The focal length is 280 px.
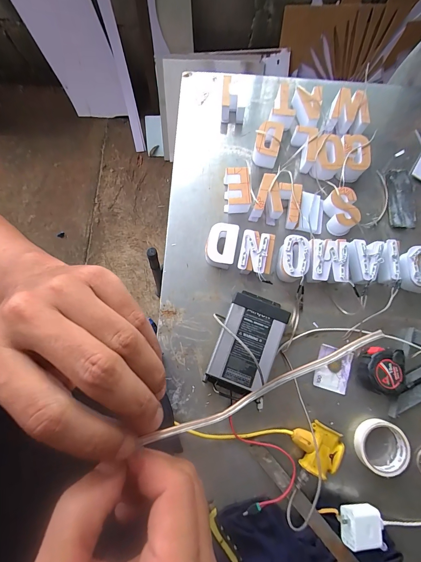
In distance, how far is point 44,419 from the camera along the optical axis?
11.5 cm

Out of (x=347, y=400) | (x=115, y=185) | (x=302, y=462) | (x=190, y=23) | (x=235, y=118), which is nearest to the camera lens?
(x=302, y=462)

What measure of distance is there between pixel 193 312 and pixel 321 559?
46.3 cm

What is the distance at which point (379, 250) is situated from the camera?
1.849 ft

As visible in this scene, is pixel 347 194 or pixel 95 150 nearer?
pixel 347 194

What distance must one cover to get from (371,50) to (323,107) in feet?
2.883

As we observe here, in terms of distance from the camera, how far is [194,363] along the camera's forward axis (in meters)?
0.561

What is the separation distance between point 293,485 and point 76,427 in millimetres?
528

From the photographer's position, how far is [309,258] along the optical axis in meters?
0.559

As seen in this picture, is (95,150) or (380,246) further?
(95,150)

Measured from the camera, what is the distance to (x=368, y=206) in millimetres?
637

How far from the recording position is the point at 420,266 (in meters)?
0.564

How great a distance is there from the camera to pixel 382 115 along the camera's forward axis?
27.13 inches

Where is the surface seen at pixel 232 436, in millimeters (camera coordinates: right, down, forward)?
(41, 288, 523)

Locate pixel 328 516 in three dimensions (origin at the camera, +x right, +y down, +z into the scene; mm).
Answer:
(209, 416, 500)

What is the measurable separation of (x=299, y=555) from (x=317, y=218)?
0.609 meters

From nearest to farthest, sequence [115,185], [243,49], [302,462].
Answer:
[302,462] < [243,49] < [115,185]

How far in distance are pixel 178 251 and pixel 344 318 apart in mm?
373

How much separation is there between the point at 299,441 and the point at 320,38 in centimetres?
146.4

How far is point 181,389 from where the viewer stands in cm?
54.7

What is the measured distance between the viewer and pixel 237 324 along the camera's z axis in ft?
1.755

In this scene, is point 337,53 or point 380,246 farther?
point 337,53

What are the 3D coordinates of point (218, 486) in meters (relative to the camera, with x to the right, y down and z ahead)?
(0.015, 0.378, 0.519)
